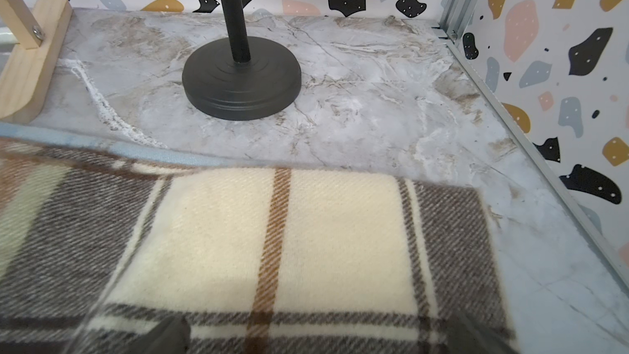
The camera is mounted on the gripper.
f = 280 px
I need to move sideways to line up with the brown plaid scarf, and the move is 0.4 cm to the left.
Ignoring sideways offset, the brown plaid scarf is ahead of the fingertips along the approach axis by 2.9 cm.
